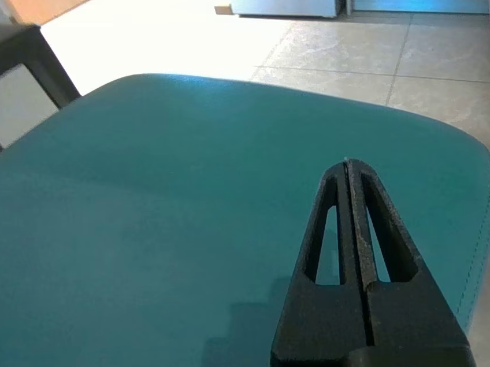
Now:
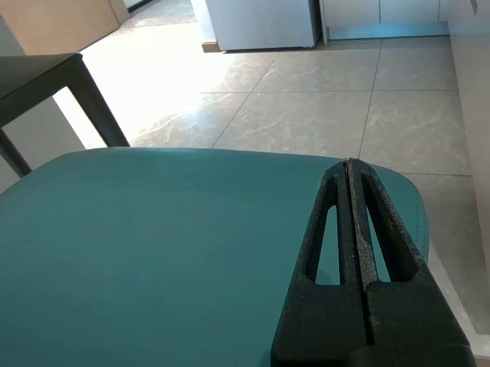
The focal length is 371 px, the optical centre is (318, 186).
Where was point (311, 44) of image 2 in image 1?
[332, 13]
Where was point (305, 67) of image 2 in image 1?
[323, 40]
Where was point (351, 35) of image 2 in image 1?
[378, 6]
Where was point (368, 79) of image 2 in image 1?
[392, 61]
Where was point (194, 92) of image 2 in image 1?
[199, 60]
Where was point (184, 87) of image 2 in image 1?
[189, 54]
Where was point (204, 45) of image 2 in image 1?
[217, 7]
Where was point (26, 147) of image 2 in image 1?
[4, 117]
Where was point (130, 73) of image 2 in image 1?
[134, 33]
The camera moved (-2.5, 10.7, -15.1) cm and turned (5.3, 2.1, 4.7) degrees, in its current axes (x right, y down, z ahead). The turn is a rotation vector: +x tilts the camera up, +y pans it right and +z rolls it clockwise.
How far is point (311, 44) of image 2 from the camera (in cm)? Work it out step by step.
In image 1: (332, 13)
Lens distortion: small
Corrected for the turn = (332, 13) rotated by (-5.3, -2.1, -4.7) degrees = (306, 53)
Disparity in y = 53 - 44 = 9 px, too small to triangulate
Depth by eye ≈ 218.3 cm
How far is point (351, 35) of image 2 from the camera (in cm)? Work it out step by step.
In image 1: (378, 6)
Lens distortion: small
Corrected for the turn = (378, 6) rotated by (-5.3, -2.1, -4.7) degrees = (349, 44)
Disparity in y = 44 - 35 = 9 px, too small to triangulate
Depth by eye ≈ 220.5 cm
